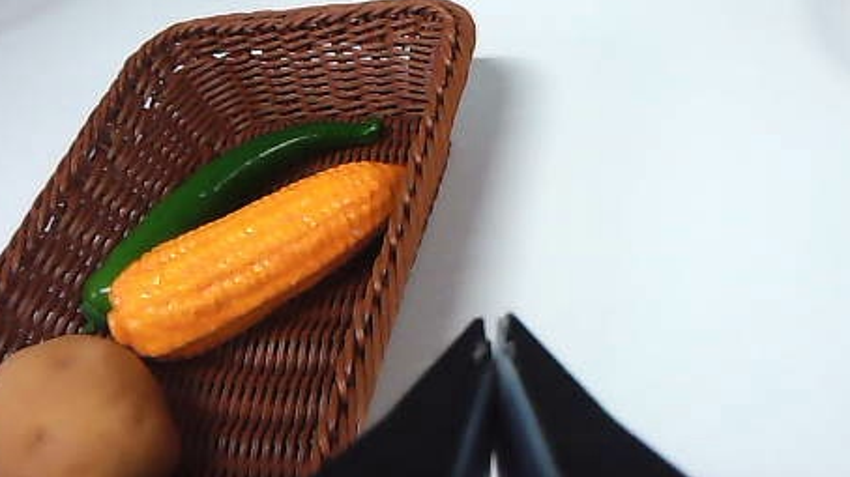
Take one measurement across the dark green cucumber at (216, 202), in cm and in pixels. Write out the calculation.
Physical span: about 14.1 cm
Edges: (82, 295), (333, 122)
Apparent span = sqrt((333 - 82)^2 + (295 - 122)^2) = 305 px
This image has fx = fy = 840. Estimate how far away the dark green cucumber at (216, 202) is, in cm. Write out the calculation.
Distance = focal length * physical span / apparent span = 840 * 14.1 / 305 = 38.8 cm
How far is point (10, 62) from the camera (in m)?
0.630
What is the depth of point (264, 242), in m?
0.353
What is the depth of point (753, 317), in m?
0.341
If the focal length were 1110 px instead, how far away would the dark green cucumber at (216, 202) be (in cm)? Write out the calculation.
Distance = focal length * physical span / apparent span = 1110 * 14.1 / 305 = 51.3 cm
